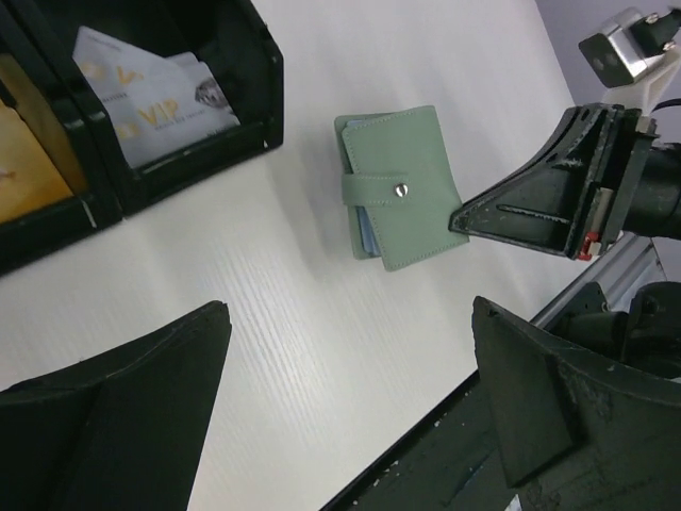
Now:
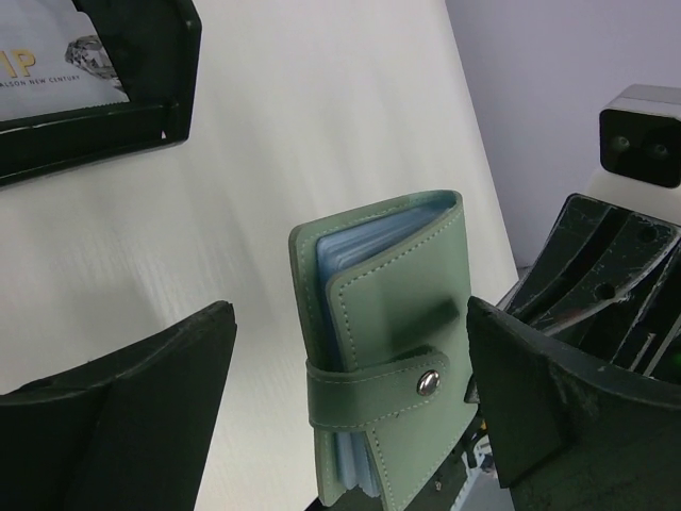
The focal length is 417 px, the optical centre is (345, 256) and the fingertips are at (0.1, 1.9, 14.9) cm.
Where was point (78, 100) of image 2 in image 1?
[206, 128]
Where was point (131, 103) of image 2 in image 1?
[241, 125]
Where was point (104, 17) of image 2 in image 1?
[217, 62]
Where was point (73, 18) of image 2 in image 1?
[197, 68]
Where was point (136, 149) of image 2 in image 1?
[247, 157]
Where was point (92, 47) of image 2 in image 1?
[210, 86]
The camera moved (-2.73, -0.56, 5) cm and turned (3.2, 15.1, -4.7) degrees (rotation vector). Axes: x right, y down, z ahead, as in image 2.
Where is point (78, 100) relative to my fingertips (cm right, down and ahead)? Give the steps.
Match in image 1: (206, 128)
Lens distortion: small
With the camera's turn undone = (206, 128) rotated by (-3.2, -15.1, 4.7) degrees = (85, 121)
Shift in y = 121 - 100 = 21 px
Pixels from centre = 121 - 256 = -135 px
Depth = (focal length * move down - pixels from centre * move ahead) / shift = (417 * (-0.56) - (-135) * 5) / 21 = (-233.52 - (-675)) / 21 = 441.48 / 21 = 21.0 cm
Right of the camera ≈ -13.7 cm
Down from the camera ≈ -8.0 cm
From the fingertips = (right, down, depth) - fingertips = (-13.7, -8.0, 21.0) - (0.1, 1.9, 14.9) = (-13.8, -9.9, 6.1) cm
Would the fingertips close on that exact spot? no
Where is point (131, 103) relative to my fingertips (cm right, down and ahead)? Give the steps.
Match in image 1: (241, 125)
Lens distortion: small
With the camera's turn undone = (241, 125) rotated by (-3.2, -15.1, 4.7) degrees = (128, 124)
Shift in y = 124 - 103 = 21 px
Pixels from centre = 124 - 256 = -132 px
Depth = (focal length * move down - pixels from centre * move ahead) / shift = (417 * (-0.56) - (-132) * 5) / 21 = (-233.52 - (-660)) / 21 = 426.48 / 21 = 20.3 cm
Right of the camera ≈ -10.6 cm
Down from the camera ≈ -7.5 cm
From the fingertips = (right, down, depth) - fingertips = (-10.6, -7.5, 20.3) - (0.1, 1.9, 14.9) = (-10.7, -9.4, 5.4) cm
Would the fingertips close on that exact spot? no
